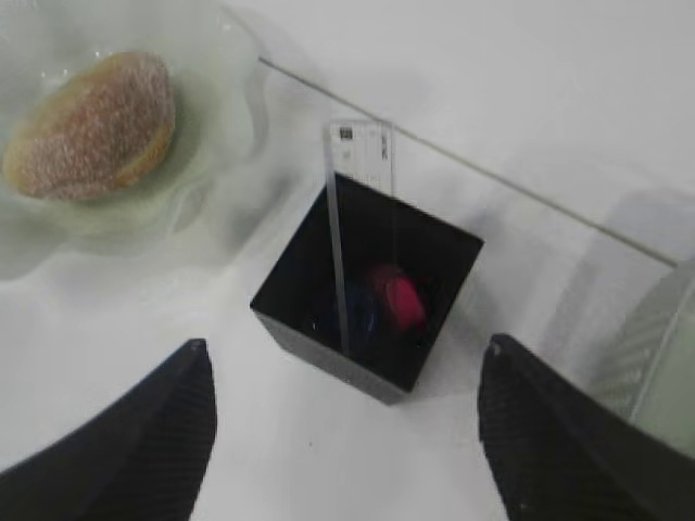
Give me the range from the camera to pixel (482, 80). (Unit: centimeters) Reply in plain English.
The range from the camera to pixel (482, 80) is 37.6cm.
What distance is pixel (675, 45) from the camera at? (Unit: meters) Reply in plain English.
The camera is separated from pixel (675, 45) by 0.384m.
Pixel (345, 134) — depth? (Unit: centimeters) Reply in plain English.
Measured from the camera, pixel (345, 134) is 21.0cm away.
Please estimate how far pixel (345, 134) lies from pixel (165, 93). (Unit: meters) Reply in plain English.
Measured point to point, pixel (345, 134) and pixel (165, 93) are 0.172m apart.
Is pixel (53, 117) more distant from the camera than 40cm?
No.
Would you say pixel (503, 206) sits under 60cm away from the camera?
Yes.
